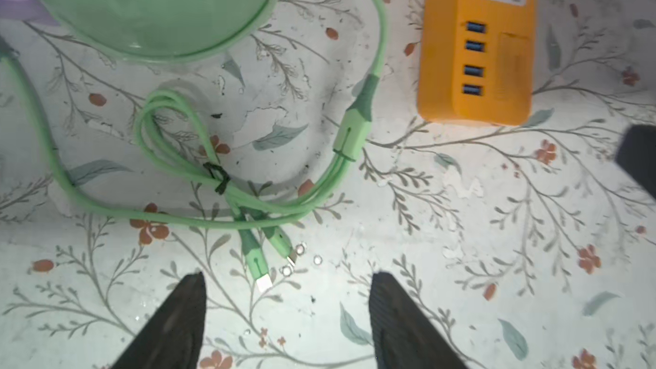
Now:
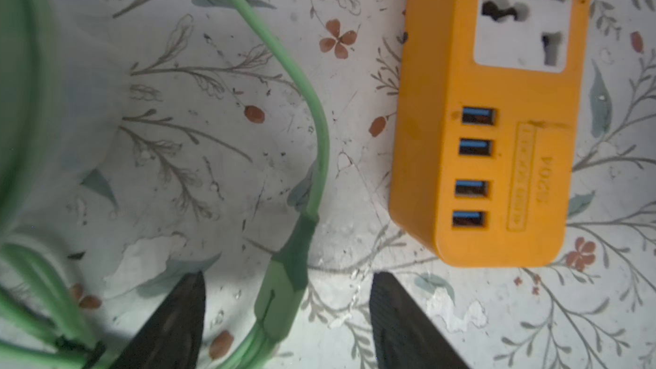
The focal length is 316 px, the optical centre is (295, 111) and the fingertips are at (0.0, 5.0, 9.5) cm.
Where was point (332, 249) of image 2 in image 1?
[379, 129]
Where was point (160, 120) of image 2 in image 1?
[274, 32]
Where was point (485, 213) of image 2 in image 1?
[482, 87]
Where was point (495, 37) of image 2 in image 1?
out of view
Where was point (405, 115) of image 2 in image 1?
[427, 42]
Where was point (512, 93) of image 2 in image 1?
[495, 15]
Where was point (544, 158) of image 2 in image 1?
[516, 56]
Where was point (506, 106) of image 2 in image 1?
[492, 22]
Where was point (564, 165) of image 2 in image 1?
[527, 63]
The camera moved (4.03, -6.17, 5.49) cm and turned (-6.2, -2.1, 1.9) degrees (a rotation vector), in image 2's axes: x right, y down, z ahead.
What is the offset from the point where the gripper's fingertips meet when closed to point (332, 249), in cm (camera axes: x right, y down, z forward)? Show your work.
Match in image 1: (379, 129)
Lens distortion: small
Corrected for the turn = (379, 129) rotated by (6.2, 2.1, -1.9) degrees = (392, 92)
Disparity in y = 92 − 249 = -157 px
Pixels from centre = 92 − 111 = -19 px
Depth = (focal length × move down − pixels from centre × move ahead) ÷ disparity = (316 × (-6.17) − (-19) × 5.49) ÷ (-157) = (-1949.72 − (-104.31)) ÷ (-157) = -1845.41 ÷ (-157) = 11.8 cm
Right of the camera ≈ 1.4 cm
Down from the camera ≈ 4.9 cm
Offset = (right, down, depth) − fingertips = (1.4, 4.9, 11.8) − (0.0, 5.0, 9.5) = (1.4, -0.1, 2.3) cm
Would closing now pinch that exact spot? no
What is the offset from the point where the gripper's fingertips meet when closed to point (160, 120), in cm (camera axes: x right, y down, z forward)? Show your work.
Match in image 1: (274, 32)
Lens distortion: small
Corrected for the turn = (274, 32) rotated by (6.2, 2.1, -1.9) degrees = (282, -5)
Disparity in y = -5 − 120 = -125 px
Pixels from centre = -5 − 111 = -116 px
Depth = (focal length × move down − pixels from centre × move ahead) ÷ disparity = (316 × (-6.17) − (-116) × 5.49) ÷ (-125) = (-1949.72 − (-636.84)) ÷ (-125) = -1312.88 ÷ (-125) = 10.5 cm
Right of the camera = (x − centre x) × depth ÷ focal length = (160 − 295) × 10.5 ÷ 316 = -4.5 cm
Down from the camera = (y − centre y) × depth ÷ focal length = (120 − 111) × 10.5 ÷ 316 = 0.3 cm
Offset = (right, down, depth) − fingertips = (-4.5, 0.3, 10.5) − (0.0, 5.0, 9.5) = (-4.5, -4.7, 1.0) cm
Would closing now pinch that exact spot? no
